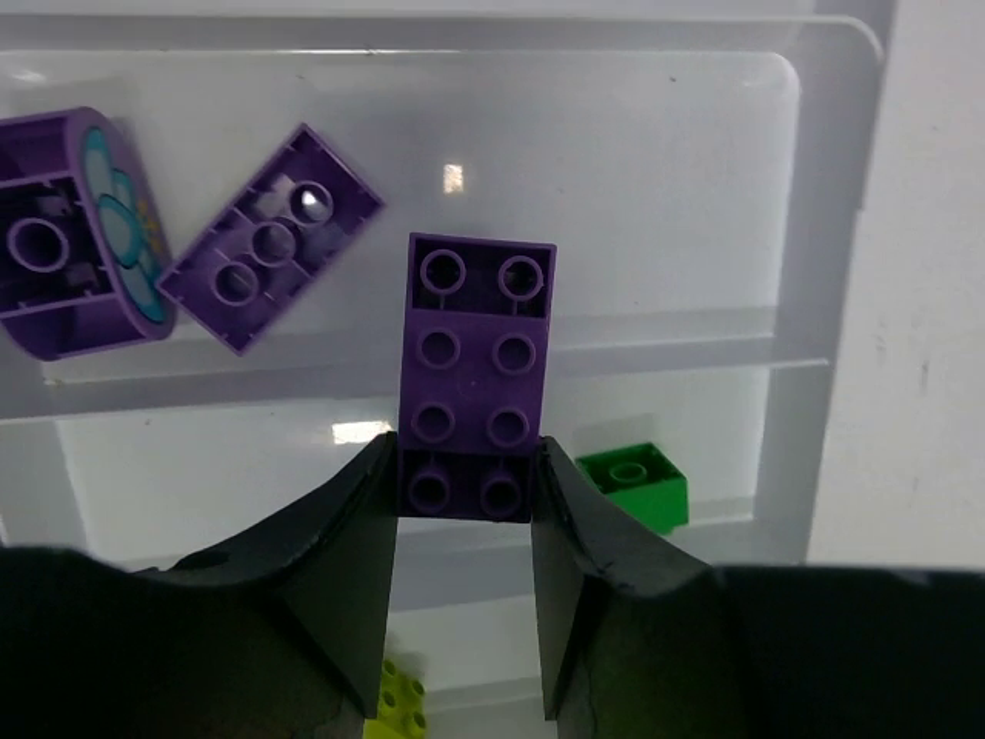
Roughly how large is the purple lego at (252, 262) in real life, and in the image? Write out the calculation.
Physical size ≈ 6.3 cm
Endpoints: (199, 321), (343, 163)
Size in pixels = √((343 − 199)² + (321 − 163)²) = 214 px
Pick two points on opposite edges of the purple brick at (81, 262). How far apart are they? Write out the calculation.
Physical size ≈ 6.4 cm
Endpoints: (65, 111), (91, 351)
Size in pixels = √((91 − 65)² + (351 − 111)²) = 241 px
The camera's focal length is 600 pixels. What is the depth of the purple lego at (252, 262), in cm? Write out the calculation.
Depth = focal length × physical size ÷ size in pixels = 600 × 6.3 ÷ 214 = 17.7 cm
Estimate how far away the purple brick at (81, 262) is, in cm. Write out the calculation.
Depth = focal length × physical size ÷ size in pixels = 600 × 6.4 ÷ 241 = 15.9 cm
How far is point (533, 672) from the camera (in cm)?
26.1
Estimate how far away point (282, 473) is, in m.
0.218
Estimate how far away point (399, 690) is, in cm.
23.7
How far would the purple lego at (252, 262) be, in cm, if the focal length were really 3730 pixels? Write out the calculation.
Depth = focal length × physical size ÷ size in pixels = 3730 × 6.3 ÷ 214 = 109.8 cm
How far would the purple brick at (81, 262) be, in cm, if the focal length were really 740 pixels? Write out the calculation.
Depth = focal length × physical size ÷ size in pixels = 740 × 6.4 ÷ 241 = 19.7 cm
